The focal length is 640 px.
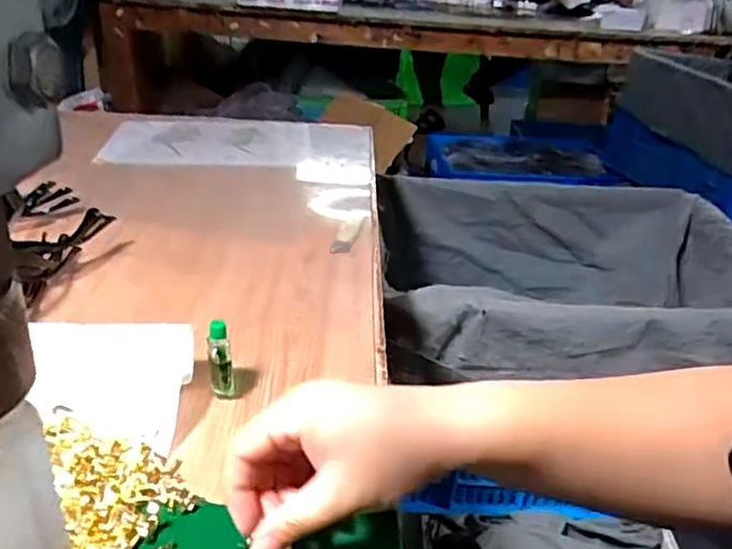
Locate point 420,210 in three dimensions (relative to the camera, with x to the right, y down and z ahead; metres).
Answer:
(0.104, -0.123, 1.231)

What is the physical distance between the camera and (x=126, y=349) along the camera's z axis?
0.432m

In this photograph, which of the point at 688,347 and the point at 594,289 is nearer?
the point at 688,347

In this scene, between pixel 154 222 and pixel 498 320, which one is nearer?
pixel 154 222

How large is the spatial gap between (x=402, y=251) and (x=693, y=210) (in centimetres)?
54.4

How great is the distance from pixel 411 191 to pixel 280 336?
74.1cm

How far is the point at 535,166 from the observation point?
2.254m

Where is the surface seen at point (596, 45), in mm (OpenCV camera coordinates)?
(938, -931, 2586)

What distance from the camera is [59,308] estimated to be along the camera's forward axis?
534 millimetres

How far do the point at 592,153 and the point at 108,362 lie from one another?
2146mm

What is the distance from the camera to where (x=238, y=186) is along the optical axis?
2.600 ft

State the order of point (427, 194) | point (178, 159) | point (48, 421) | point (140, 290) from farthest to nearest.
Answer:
point (427, 194) → point (178, 159) → point (140, 290) → point (48, 421)

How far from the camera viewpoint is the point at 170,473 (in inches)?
14.83

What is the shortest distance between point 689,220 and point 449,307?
0.672 m

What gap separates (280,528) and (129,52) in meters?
2.542

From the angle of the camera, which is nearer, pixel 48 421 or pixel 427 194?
pixel 48 421

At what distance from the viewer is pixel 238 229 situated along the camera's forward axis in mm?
673

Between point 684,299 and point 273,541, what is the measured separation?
3.186ft

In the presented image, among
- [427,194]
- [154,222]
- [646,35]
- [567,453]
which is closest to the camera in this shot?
[567,453]

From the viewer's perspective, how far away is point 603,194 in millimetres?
1243

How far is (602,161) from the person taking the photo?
90.40 inches

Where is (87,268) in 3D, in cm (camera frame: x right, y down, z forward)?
(-25.5, -0.5, 58.8)

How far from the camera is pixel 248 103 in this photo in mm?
2586
